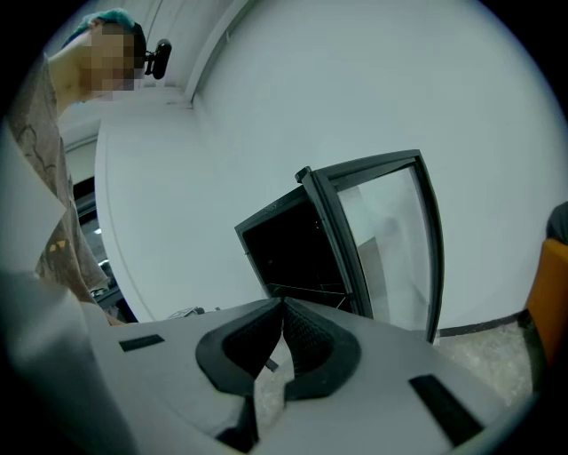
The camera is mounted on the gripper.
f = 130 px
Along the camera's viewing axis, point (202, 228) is 0.914 m out.
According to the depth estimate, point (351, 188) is 0.229 m from the camera.
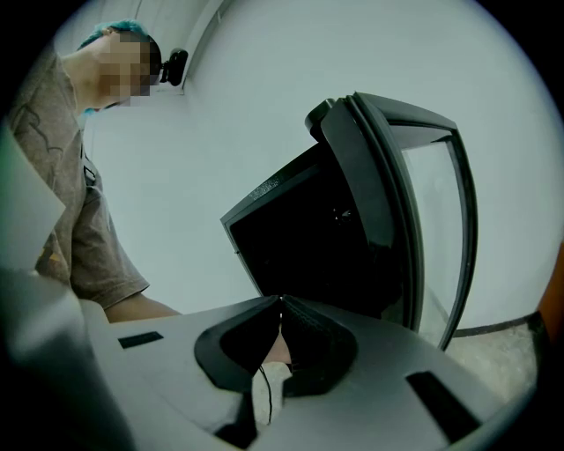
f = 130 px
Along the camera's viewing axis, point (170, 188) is 0.737 m out.
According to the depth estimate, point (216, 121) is 0.779 m from the camera.
